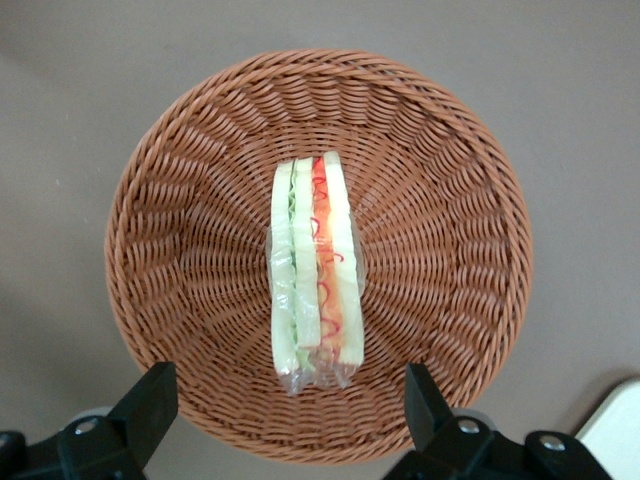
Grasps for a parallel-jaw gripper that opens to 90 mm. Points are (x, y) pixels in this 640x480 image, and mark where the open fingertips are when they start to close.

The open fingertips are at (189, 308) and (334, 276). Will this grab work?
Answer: No

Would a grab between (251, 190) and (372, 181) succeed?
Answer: No

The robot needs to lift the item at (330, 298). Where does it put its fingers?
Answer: [[252, 275], [376, 251]]

